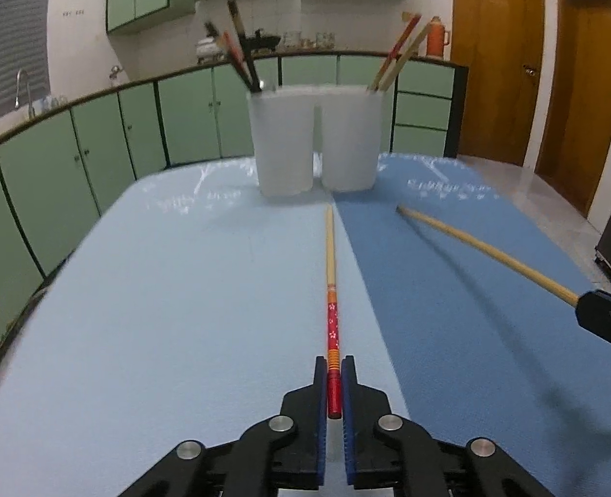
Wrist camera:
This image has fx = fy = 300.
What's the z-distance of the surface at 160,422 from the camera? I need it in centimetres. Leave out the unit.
13.1
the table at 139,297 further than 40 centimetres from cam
no
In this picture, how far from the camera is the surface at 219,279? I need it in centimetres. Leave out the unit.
23.0
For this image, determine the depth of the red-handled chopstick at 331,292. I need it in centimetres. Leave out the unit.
19.4
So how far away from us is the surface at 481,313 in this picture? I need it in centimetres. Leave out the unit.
18.5
